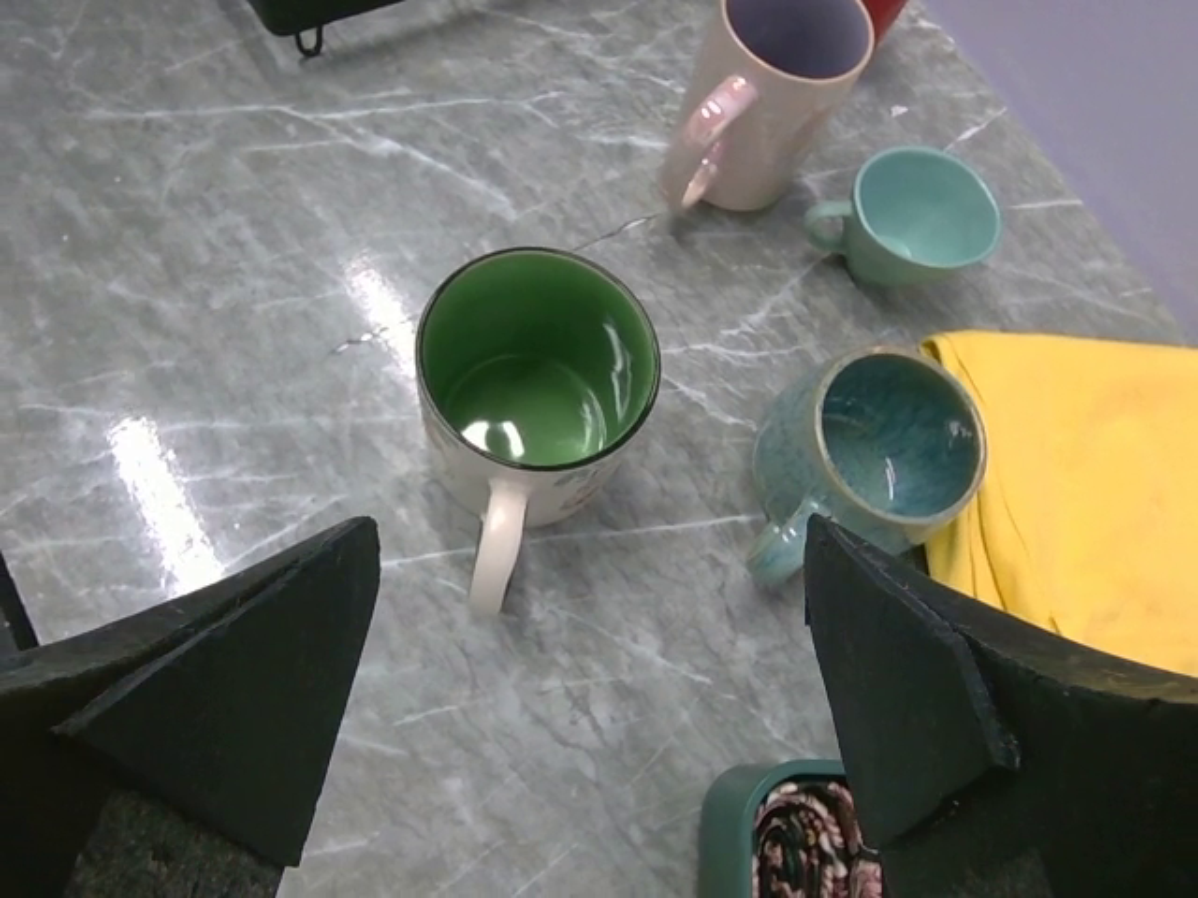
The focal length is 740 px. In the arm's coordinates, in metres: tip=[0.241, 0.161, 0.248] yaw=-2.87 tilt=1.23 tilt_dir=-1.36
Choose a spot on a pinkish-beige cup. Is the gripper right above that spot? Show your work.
Pinkish-beige cup: pixel (768, 98)
Where the gripper would land: (522, 639)
Error right in the picture ≈ 0.109 m
Error up in the picture ≈ 0.269 m
Picture right, in the arm's axes = (cos(yaw), sin(yaw)) = (cos(-2.87), sin(-2.87)) = (-0.963, -0.268)
Picture up, in the arm's axes = (-sin(yaw), cos(yaw)) = (0.268, -0.963)
Move = error right × picture right + error up × picture up = 0.109 × (-0.963, -0.268) + 0.269 × (0.268, -0.963) = (-0.033, -0.288) m
Target = tip + move = (0.241, 0.161) + (-0.033, -0.288) = (0.208, -0.127) m
Length of the move = √((-0.033)² + (-0.288)²) = 0.290 m
Lined up (within 0.02 m)? 0.290 ≥ 0.02, so no
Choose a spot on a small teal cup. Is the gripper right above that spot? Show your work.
Small teal cup: pixel (871, 444)
Where the gripper would land: (522, 639)
Error right in the picture ≈ 0.196 m
Error up in the picture ≈ 0.114 m
Picture right, in the arm's axes = (cos(yaw), sin(yaw)) = (cos(-2.87), sin(-2.87)) = (-0.963, -0.268)
Picture up, in the arm's axes = (-sin(yaw), cos(yaw)) = (0.268, -0.963)
Move = error right × picture right + error up × picture up = 0.196 × (-0.963, -0.268) + 0.114 × (0.268, -0.963) = (-0.158, -0.162) m
Target = tip + move = (0.241, 0.161) + (-0.158, -0.162) = (0.083, -0.001) m
Length of the move = √((-0.158)² + (-0.162)²) = 0.226 m
Lined up (within 0.02 m)? 0.226 ≥ 0.02, so no
